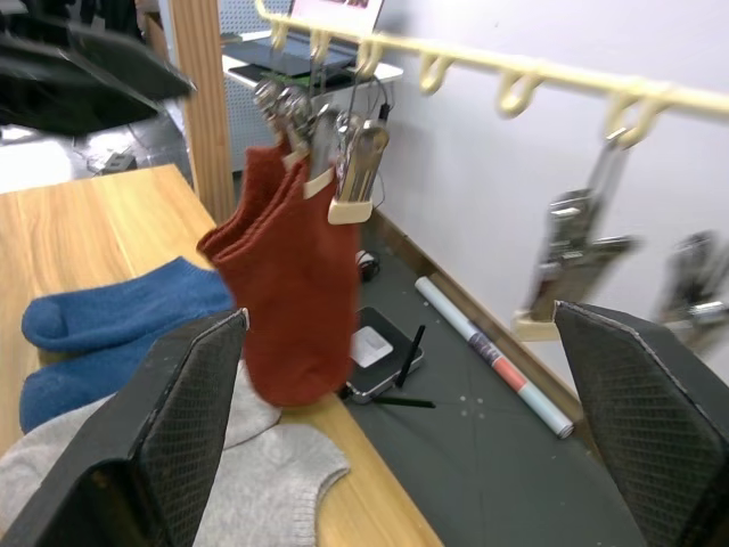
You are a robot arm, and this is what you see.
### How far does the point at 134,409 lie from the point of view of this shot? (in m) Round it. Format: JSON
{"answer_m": 0.06}

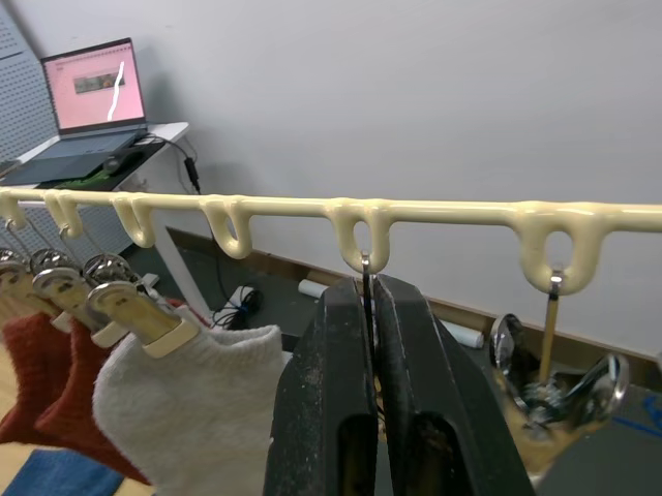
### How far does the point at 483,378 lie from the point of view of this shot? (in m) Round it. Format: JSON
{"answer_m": 0.07}

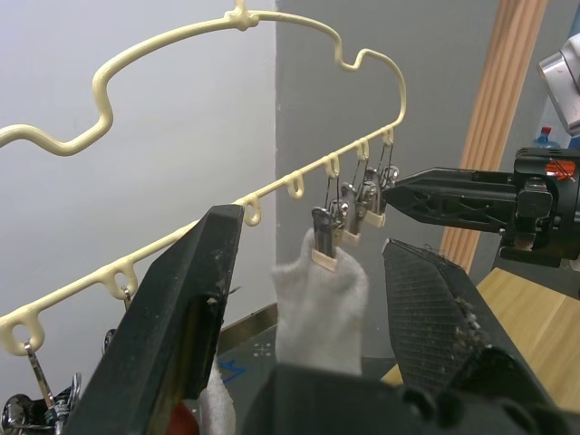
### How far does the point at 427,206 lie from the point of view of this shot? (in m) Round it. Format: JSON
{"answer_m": 0.21}

